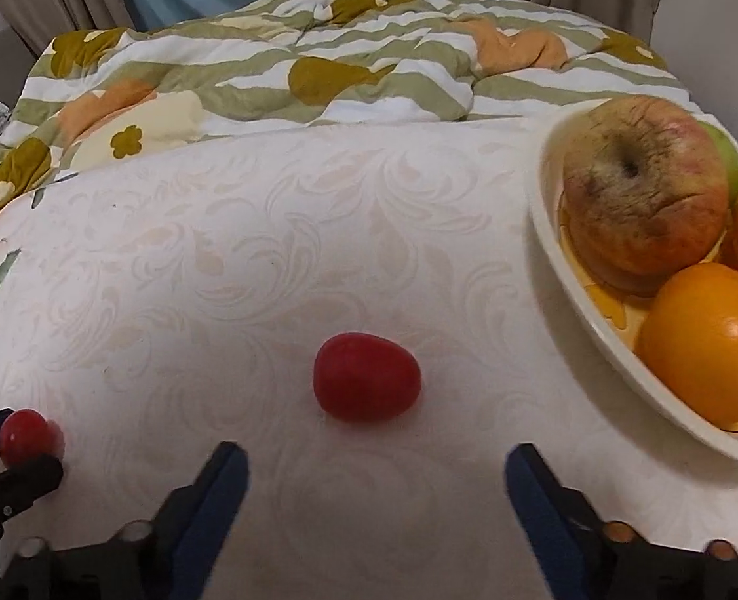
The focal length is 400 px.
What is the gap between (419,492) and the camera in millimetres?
120

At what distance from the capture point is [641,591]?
0.04 meters

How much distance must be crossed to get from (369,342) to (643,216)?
10.3cm

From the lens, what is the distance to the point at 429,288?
16.1 cm

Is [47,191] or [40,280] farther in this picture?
[47,191]

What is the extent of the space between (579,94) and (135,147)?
2.460 ft

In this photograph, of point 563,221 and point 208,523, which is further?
point 563,221

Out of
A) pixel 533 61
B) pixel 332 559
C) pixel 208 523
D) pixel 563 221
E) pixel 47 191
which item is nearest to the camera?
pixel 208 523

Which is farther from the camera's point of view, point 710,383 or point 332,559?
point 332,559

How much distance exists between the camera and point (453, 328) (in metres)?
0.15

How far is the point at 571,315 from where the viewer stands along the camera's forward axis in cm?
14.8

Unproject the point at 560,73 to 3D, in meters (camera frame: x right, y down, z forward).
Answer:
(0.347, -0.432, 0.600)

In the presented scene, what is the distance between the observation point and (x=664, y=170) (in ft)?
0.33

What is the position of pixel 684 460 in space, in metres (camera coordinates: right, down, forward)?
(0.122, 0.057, 0.110)

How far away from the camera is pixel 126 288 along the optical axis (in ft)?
0.60

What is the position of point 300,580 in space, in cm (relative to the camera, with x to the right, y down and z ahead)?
(-2.3, 9.1, 10.7)

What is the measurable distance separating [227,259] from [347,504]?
0.12 m

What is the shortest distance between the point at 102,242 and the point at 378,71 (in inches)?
20.95

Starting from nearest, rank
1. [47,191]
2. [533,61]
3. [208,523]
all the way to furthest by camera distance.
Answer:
[208,523], [47,191], [533,61]

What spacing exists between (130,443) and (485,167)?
213 mm

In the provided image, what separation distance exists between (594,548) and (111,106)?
0.94 m

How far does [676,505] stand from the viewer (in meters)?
0.10

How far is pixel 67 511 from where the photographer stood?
12.3 cm
